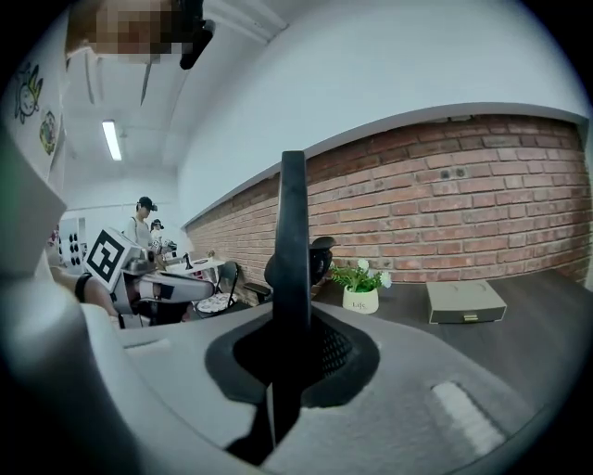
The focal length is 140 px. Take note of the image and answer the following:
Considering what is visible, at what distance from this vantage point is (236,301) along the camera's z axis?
118.8cm

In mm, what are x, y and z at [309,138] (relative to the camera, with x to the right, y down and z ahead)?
(56, -427, 572)

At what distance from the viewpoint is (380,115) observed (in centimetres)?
37.9

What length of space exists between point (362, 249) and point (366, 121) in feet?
1.758

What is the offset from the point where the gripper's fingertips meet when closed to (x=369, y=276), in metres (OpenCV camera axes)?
(0.245, 0.090, 0.314)

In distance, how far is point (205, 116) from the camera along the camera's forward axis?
1.422m

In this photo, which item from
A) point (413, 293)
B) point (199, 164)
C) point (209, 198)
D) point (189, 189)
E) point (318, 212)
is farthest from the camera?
point (189, 189)

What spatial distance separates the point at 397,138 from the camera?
46.0 cm

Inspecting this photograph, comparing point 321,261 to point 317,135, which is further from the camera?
point 317,135

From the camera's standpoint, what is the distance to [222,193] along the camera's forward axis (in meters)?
1.139

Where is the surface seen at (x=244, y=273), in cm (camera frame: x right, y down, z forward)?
(-51.2, 39.8, 129.4)

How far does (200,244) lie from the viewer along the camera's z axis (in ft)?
7.095

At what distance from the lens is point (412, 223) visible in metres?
0.481

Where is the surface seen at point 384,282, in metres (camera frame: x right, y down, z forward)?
(0.248, 0.143, 0.350)

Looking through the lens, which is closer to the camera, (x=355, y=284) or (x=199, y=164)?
(x=355, y=284)

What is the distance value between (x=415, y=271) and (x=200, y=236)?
2.674 metres

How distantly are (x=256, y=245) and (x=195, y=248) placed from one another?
7.229 ft

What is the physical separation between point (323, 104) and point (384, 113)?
275 millimetres

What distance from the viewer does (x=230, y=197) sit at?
1200mm

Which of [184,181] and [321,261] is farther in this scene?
[184,181]

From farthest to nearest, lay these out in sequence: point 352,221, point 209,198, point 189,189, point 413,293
point 189,189 > point 209,198 > point 352,221 > point 413,293

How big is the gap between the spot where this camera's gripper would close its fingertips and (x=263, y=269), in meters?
1.050

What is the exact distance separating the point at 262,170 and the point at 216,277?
131.7 cm

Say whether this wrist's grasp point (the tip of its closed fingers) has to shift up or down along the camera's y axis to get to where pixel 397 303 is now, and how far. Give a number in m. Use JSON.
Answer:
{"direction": "down", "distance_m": 0.196}

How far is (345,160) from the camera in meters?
0.620

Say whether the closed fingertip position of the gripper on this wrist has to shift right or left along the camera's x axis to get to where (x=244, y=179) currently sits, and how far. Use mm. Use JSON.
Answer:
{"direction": "left", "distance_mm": 360}

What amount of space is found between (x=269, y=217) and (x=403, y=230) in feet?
2.647
